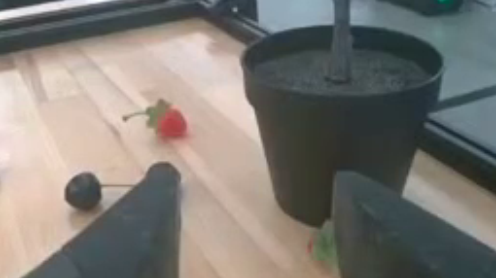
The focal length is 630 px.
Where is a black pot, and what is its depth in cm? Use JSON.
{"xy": [333, 131], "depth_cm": 34.7}
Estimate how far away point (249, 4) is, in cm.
79.9
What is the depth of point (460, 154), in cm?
44.3
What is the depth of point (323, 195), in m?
0.380
